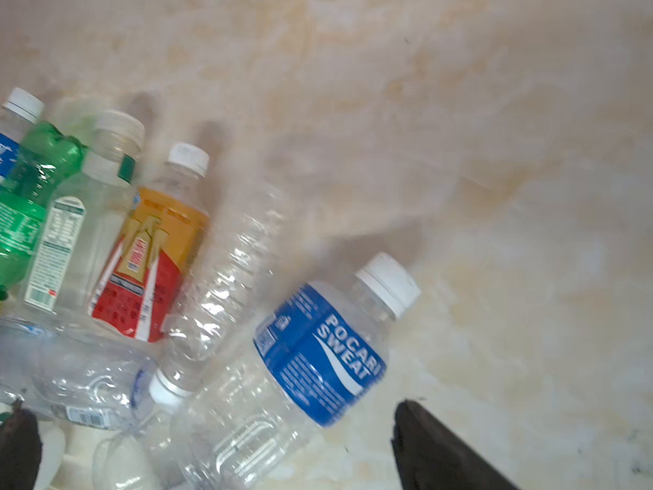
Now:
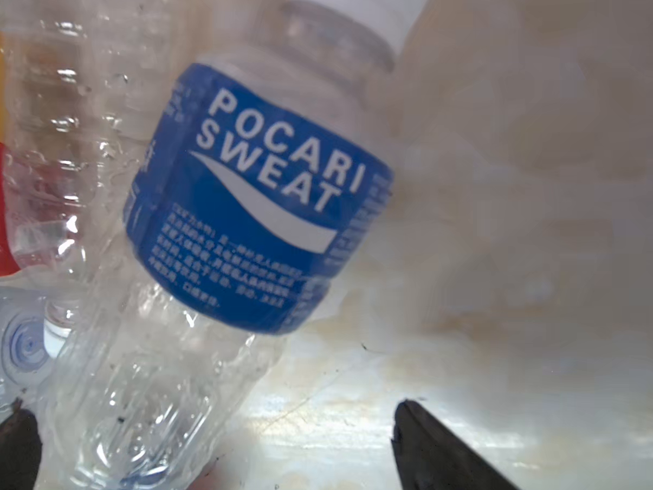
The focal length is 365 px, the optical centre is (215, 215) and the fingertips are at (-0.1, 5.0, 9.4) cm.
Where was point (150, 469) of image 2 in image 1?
[242, 478]
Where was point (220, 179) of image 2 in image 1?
[325, 352]
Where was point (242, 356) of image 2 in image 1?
[303, 432]
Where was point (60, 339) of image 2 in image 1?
[168, 391]
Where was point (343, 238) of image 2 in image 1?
[363, 391]
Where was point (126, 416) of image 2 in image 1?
[239, 447]
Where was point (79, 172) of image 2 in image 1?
[226, 305]
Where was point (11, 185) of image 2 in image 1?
[193, 301]
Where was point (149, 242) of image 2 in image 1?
[282, 365]
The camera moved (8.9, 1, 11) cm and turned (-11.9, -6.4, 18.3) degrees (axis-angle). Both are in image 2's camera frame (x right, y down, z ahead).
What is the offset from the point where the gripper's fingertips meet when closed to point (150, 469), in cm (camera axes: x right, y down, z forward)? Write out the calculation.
Match in image 1: (242, 478)
Lens distortion: small
Corrected for the turn = (242, 478) rotated by (11.9, 6.4, -18.3) degrees = (341, 357)
Disparity in x = 341 - 150 = 191 px
Pixels from centre = 341 - 215 = 126 px
Depth = (focal length * move right - pixels from centre * move ahead) / disparity = (365 * 8.9 - 126 * 11) / 191 = (3248.5 - 1386) / 191 = 1862.5 / 191 = 9.8 cm
Right of the camera ≈ -1.7 cm
Down from the camera ≈ 6.4 cm
Offset = (right, down, depth) - fingertips = (-1.7, 6.4, 9.8) - (-0.1, 5.0, 9.4) = (-1.6, 1.4, 0.4) cm
Would closing now pinch that exact spot? maybe
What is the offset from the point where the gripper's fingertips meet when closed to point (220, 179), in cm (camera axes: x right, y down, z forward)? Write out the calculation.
Match in image 1: (325, 352)
Lens distortion: small
Corrected for the turn = (325, 352) rotated by (11.9, 6.4, -18.3) degrees = (391, 229)
Disparity in x = 391 - 220 = 171 px
Pixels from centre = 391 - 215 = 176 px
Depth = (focal length * move right - pixels from centre * move ahead) / disparity = (365 * 8.9 - 176 * 11) / 171 = (3248.5 - 1936) / 171 = 1312.5 / 171 = 7.7 cm
Right of the camera = (x - centre x) * depth / focal length = (220 - 215) * 7.7 / 365 = 0.1 cm
Down from the camera = (y - centre y) * depth / focal length = (179 - 215) * 7.7 / 365 = -0.8 cm
Offset = (right, down, depth) - fingertips = (0.1, -0.8, 7.7) - (-0.1, 5.0, 9.4) = (0.2, -5.8, -1.7) cm
Would closing now pinch that exact spot? no
